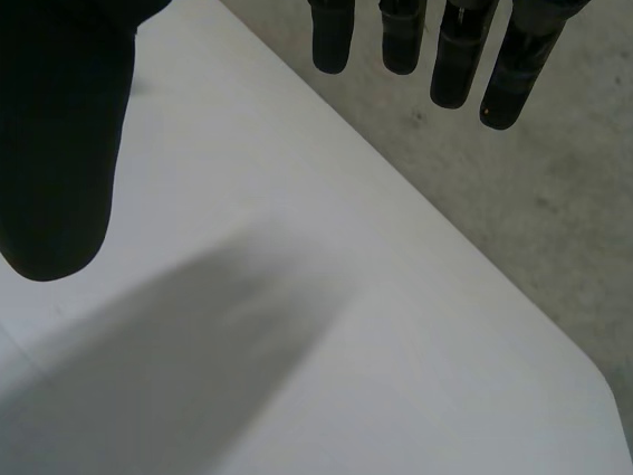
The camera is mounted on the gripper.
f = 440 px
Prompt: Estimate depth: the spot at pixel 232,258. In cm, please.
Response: 40.0 cm

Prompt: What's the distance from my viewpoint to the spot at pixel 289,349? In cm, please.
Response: 37.7 cm

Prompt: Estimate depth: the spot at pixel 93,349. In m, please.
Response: 0.294 m

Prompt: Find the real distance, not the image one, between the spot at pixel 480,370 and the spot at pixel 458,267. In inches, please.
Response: 5.7 in

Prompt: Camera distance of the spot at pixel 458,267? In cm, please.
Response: 58.7 cm

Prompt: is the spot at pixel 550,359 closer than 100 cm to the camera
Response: Yes

